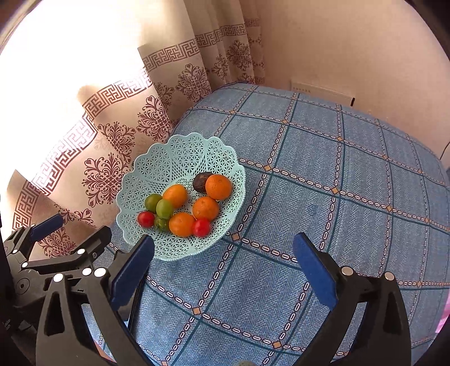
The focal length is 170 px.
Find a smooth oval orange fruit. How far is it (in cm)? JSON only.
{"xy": [205, 207], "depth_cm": 24.5}
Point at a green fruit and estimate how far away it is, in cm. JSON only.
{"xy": [150, 202], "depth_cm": 26.9}
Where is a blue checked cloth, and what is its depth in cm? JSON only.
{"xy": [330, 172], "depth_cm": 27.0}
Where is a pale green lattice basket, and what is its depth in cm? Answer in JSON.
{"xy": [168, 164], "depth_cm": 32.0}
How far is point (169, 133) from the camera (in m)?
0.418
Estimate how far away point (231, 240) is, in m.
0.248
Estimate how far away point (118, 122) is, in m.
0.357
